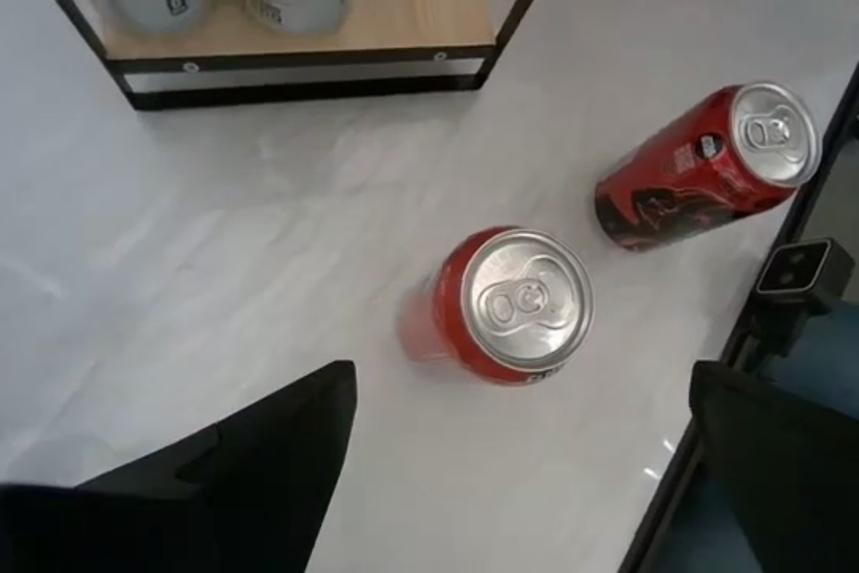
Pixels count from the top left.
the red canned beverage @ [730, 158] width (centimeters): 6
length (the red canned beverage @ [730, 158]) (centimeters): 12
the red canned beverage @ [730, 158] distance to camera (centimeters): 23
